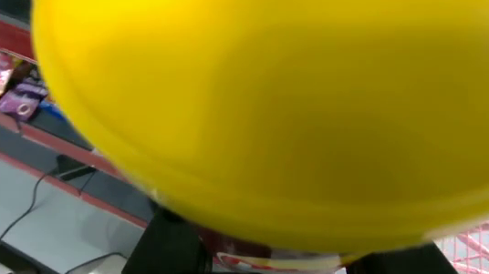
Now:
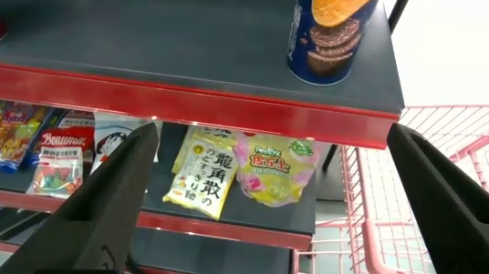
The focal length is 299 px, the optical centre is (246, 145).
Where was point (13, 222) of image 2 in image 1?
[71, 168]
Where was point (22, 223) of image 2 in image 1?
[77, 170]
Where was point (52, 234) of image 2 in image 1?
on the gripper
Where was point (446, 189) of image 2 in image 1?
on the gripper
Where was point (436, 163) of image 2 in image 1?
on the gripper
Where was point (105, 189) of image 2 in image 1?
on the gripper
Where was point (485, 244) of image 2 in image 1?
on the gripper
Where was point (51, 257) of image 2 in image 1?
on the gripper
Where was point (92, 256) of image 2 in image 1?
on the gripper
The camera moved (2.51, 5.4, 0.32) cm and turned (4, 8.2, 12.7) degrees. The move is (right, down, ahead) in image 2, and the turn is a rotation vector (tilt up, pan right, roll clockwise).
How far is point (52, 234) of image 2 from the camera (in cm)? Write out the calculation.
Match in image 1: it moves with the camera, so can't triangulate
Depth: about 7.2 cm
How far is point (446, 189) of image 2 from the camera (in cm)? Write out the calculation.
Match in image 1: it moves with the camera, so can't triangulate
Depth: about 8.7 cm
